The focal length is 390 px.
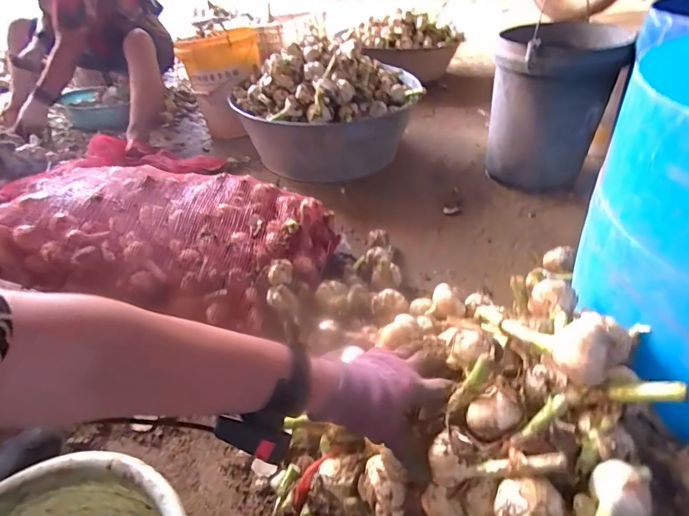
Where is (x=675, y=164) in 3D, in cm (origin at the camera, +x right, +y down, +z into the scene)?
(30.1, -8.6, 35.9)

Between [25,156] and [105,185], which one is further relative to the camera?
[25,156]

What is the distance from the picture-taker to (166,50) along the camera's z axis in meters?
1.87

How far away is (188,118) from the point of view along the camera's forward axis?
6.137 ft

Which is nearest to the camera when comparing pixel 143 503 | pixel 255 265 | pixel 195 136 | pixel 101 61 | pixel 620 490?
pixel 620 490

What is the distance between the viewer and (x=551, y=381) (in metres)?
0.39

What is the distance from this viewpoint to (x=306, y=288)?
681mm

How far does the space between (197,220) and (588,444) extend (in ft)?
2.31

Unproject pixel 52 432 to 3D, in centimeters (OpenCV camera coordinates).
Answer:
(-45.1, 27.0, 60.9)

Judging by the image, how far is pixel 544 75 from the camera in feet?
3.01

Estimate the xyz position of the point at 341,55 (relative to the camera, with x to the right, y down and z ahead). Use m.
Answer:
(-0.010, -0.630, 1.225)

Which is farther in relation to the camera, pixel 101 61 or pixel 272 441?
pixel 101 61

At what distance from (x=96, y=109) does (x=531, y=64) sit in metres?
1.78

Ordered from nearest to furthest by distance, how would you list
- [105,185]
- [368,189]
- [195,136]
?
[105,185]
[368,189]
[195,136]

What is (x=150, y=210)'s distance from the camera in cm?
80.4

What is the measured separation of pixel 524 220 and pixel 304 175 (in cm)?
63.3

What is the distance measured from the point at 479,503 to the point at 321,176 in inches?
37.04

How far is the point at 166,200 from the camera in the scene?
821mm

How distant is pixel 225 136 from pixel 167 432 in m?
1.22

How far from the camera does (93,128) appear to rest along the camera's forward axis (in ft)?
5.71

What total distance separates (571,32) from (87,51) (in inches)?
78.20

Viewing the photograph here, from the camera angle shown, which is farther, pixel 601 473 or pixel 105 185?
pixel 105 185

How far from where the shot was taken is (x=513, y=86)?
100.5 cm
